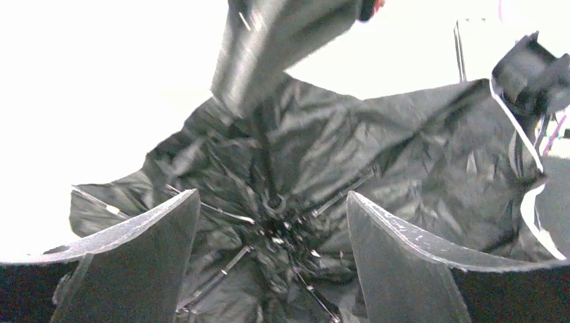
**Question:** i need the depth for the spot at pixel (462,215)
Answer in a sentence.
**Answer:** Its depth is about 398 mm.

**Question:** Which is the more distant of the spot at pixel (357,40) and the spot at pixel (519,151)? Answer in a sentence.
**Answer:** The spot at pixel (357,40) sits farther back.

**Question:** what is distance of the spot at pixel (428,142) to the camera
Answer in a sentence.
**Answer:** It's 468 mm away.

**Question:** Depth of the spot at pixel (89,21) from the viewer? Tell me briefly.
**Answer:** 570 mm, roughly.

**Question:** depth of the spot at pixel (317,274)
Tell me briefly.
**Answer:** Depth: 389 mm.

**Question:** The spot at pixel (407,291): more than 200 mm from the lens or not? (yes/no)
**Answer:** No

